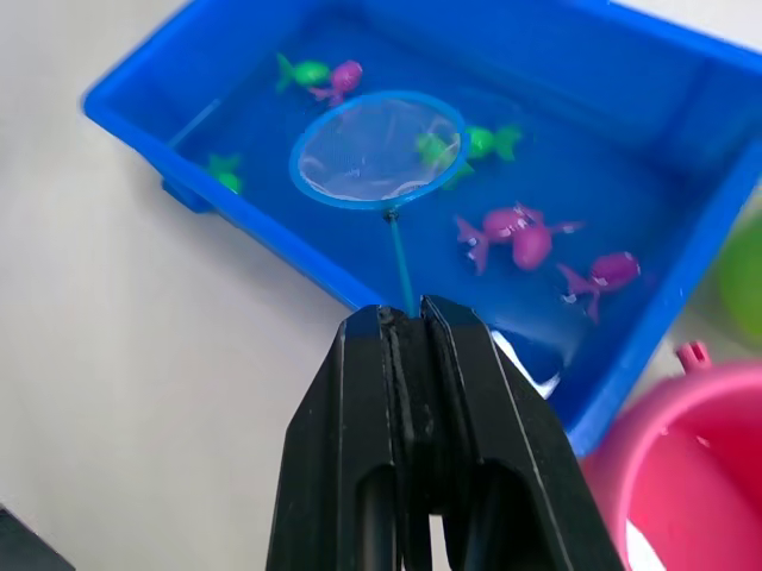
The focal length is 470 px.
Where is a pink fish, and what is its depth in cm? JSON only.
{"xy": [345, 77], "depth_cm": 29.1}
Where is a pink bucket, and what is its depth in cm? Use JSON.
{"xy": [675, 469], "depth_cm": 20.5}
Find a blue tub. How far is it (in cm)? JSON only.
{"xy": [617, 136], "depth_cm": 25.5}
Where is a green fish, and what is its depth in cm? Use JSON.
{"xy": [311, 74], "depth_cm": 30.0}
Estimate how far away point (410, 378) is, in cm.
6.9
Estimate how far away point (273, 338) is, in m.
0.257
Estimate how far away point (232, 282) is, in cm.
27.3
